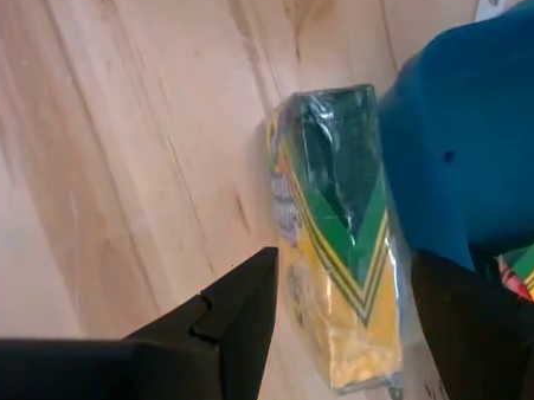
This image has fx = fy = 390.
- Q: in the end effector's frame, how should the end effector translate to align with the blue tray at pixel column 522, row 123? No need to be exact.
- right 11 cm, then up 2 cm
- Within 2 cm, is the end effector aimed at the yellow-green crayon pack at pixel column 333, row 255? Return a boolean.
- true
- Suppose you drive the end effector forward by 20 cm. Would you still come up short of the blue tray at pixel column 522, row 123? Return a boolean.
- false
